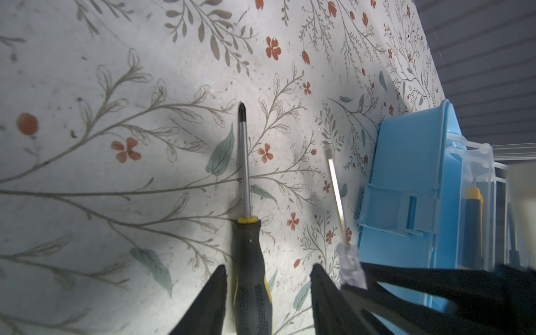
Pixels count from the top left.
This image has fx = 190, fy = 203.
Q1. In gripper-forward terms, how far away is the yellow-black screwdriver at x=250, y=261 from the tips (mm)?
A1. 21 mm

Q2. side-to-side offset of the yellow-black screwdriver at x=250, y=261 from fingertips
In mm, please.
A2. Left: 10 mm

